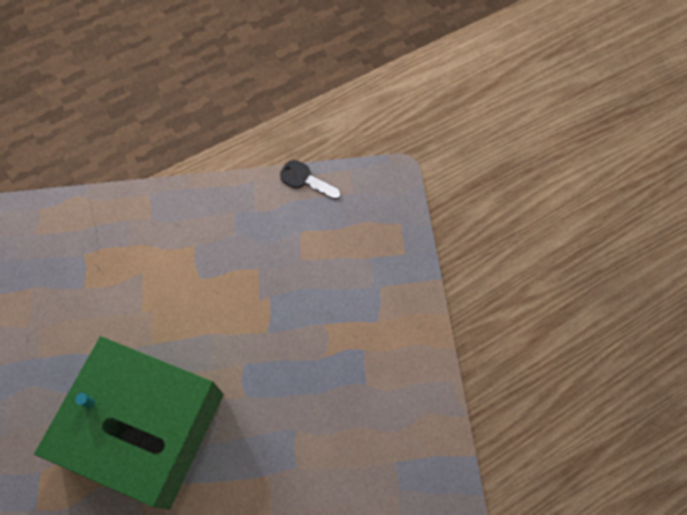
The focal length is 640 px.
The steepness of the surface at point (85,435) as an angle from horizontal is 0 degrees.
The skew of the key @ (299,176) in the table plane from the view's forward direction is 61 degrees.
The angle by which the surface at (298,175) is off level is 0 degrees.
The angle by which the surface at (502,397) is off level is 0 degrees.
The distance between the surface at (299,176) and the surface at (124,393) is 0.19 meters.
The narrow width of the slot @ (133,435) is 0.01 meters.
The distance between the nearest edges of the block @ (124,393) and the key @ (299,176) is 0.15 meters.
